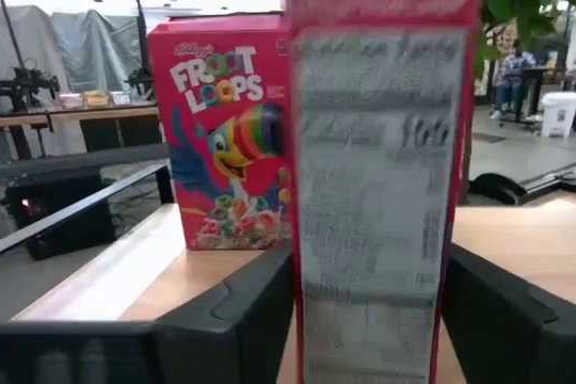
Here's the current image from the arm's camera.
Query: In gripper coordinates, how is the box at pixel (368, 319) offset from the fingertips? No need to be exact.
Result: Left 0cm / down 1cm / back 2cm
